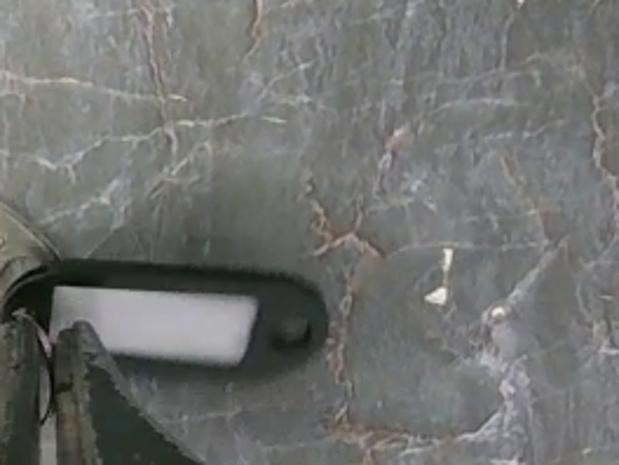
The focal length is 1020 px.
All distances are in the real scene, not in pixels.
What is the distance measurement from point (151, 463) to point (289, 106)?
7.6cm

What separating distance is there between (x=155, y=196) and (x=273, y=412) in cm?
3.9

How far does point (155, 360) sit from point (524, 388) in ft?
0.195

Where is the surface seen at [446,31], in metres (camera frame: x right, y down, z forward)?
(0.019, -0.030, 0.160)

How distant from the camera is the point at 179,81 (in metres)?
0.150

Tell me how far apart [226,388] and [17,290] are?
3.7 centimetres

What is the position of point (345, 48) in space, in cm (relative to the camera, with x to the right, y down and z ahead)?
(0.5, -2.7, 15.6)

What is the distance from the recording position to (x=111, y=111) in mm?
149

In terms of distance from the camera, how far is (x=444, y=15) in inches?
6.26

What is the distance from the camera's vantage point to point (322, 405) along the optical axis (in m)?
0.165

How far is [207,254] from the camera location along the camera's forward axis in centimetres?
15.6

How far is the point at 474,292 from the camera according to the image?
0.168 meters

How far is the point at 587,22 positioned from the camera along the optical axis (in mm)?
165

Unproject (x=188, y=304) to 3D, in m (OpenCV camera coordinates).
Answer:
(-0.018, 0.010, 0.149)

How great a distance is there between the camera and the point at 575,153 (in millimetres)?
168

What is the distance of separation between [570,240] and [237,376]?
5.6 centimetres

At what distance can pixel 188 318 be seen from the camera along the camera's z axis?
0.150 meters
